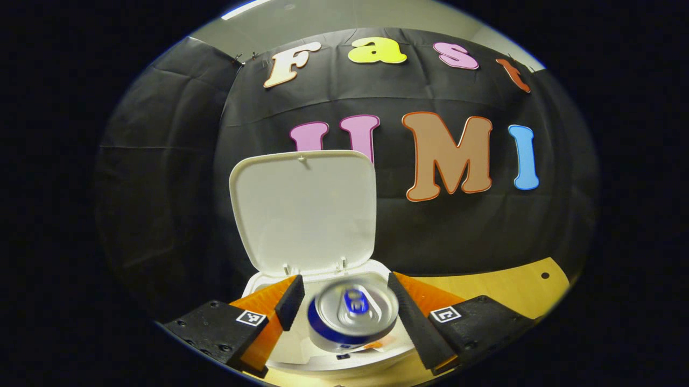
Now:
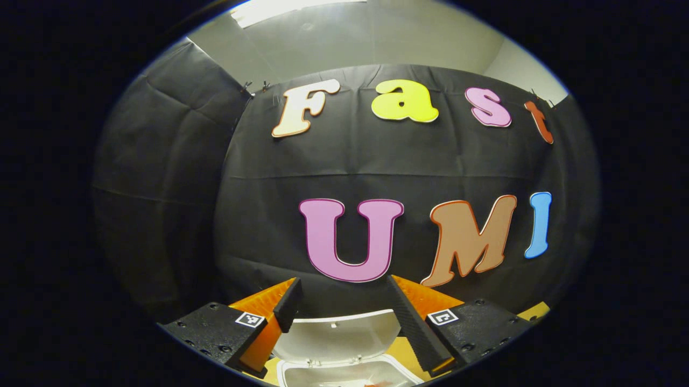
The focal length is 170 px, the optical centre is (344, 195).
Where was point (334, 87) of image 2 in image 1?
[316, 46]
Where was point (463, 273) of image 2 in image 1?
[449, 189]
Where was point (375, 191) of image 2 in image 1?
[354, 111]
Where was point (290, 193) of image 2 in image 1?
[282, 127]
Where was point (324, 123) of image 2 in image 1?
[308, 71]
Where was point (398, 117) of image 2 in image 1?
[371, 61]
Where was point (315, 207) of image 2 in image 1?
[304, 130]
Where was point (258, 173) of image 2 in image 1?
[253, 117]
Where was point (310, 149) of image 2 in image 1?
[297, 90]
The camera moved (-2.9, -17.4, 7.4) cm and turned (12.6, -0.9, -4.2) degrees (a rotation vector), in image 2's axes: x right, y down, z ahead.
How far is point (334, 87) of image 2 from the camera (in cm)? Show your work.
Same point in image 1: (316, 46)
Lens distortion: too large to triangulate
Depth by eye ≈ 56.6 cm
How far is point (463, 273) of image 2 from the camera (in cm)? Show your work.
Same point in image 1: (449, 189)
Lens distortion: too large to triangulate
Depth by eye ≈ 37.6 cm
